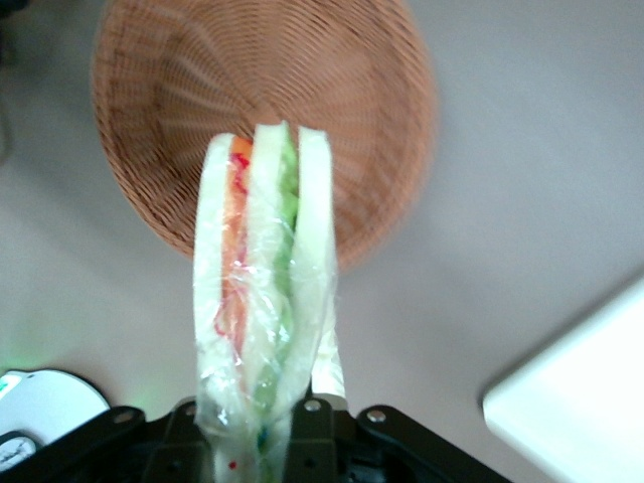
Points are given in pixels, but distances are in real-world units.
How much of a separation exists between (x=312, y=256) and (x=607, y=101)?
1.153ft

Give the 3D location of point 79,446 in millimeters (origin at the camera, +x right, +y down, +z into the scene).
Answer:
(-58, 47, 92)

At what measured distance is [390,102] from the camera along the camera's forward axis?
33.5 cm

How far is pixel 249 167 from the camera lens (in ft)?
0.43

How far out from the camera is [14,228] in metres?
0.47

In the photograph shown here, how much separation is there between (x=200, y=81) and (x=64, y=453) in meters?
0.35

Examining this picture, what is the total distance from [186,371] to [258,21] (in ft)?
1.42

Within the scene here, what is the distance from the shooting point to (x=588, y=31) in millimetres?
320

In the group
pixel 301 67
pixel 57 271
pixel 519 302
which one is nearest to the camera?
pixel 301 67

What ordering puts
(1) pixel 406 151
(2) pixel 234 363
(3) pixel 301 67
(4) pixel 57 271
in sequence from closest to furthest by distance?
(2) pixel 234 363, (1) pixel 406 151, (3) pixel 301 67, (4) pixel 57 271

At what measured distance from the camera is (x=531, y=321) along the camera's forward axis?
42.8 centimetres

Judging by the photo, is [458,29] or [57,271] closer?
[458,29]

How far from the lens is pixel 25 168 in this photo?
440mm

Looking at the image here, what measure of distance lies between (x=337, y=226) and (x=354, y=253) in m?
0.04

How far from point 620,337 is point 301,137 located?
448 millimetres

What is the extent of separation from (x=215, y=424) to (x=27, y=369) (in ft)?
2.05

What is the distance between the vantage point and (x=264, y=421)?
10.9cm

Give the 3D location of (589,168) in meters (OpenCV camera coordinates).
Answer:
(0.245, -0.072, 0.360)

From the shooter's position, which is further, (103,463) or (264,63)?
(264,63)

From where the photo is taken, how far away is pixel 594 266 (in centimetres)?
39.4

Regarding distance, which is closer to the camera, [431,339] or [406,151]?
[406,151]

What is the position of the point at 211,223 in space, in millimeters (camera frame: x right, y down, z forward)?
(-36, -7, 126)

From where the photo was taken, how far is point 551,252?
39.5 cm
